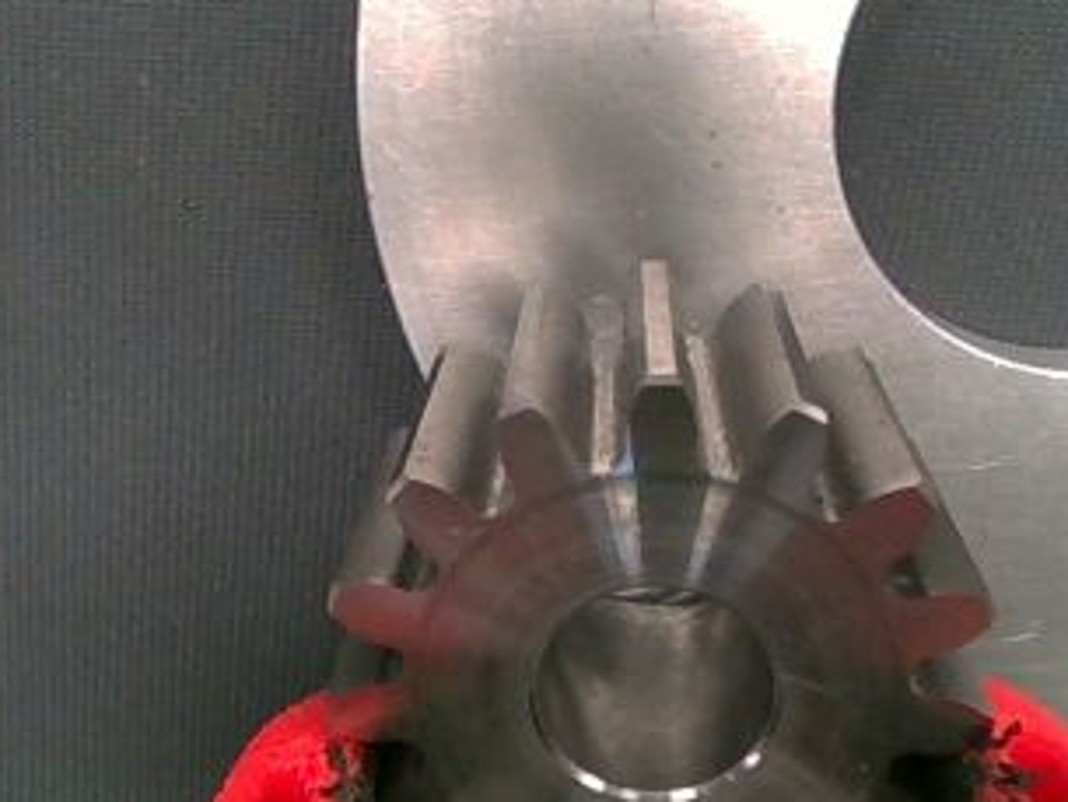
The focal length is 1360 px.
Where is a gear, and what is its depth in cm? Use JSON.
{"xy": [660, 569], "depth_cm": 8.0}
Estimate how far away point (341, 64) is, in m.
0.13
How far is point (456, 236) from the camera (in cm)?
12.7
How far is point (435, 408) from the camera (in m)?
0.09
